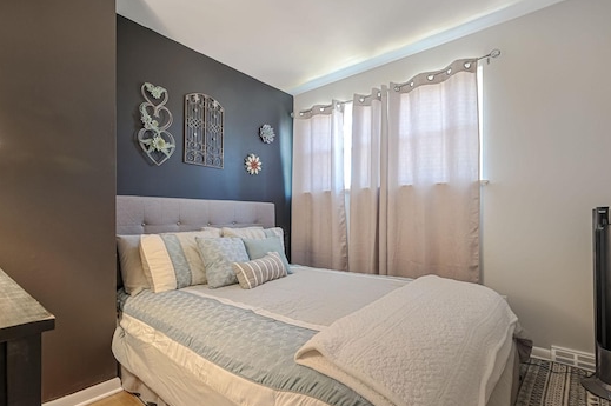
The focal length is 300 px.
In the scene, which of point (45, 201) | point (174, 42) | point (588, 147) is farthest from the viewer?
point (174, 42)

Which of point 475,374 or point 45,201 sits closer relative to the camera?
point 475,374

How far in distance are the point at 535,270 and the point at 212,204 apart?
2766 mm

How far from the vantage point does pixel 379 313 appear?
132 cm

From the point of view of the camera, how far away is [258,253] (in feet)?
7.52

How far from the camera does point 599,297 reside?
1854 mm

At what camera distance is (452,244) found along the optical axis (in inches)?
104

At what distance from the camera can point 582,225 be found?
2.19 metres

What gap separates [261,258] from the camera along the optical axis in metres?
2.25

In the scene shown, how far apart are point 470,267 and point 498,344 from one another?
1.34 meters

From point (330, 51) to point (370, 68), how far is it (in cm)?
51

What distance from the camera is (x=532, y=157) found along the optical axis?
2402 millimetres

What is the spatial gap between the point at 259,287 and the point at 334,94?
2.49 m

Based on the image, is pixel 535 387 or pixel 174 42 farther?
pixel 174 42

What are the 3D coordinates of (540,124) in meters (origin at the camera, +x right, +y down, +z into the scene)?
(1.78, -0.59, 2.38)

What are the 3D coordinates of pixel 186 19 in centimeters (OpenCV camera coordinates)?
(-96, -147, 251)

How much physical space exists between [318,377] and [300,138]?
3.13 m

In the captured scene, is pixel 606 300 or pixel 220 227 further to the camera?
pixel 220 227

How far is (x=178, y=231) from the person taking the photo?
258 centimetres

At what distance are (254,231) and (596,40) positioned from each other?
287 centimetres

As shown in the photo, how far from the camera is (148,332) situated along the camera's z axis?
1580mm

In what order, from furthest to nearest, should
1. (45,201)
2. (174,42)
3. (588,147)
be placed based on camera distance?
(174,42) → (588,147) → (45,201)

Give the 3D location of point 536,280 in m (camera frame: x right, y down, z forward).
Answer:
(1.77, 0.60, 2.34)
